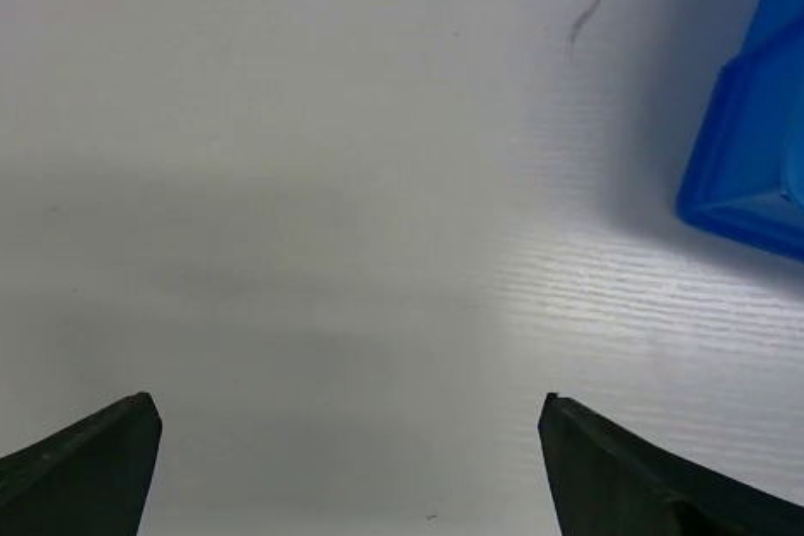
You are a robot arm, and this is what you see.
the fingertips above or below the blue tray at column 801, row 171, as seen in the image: below
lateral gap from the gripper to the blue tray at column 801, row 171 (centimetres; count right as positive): +10.3
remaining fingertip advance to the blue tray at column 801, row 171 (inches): 1.6
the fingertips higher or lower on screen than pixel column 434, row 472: higher
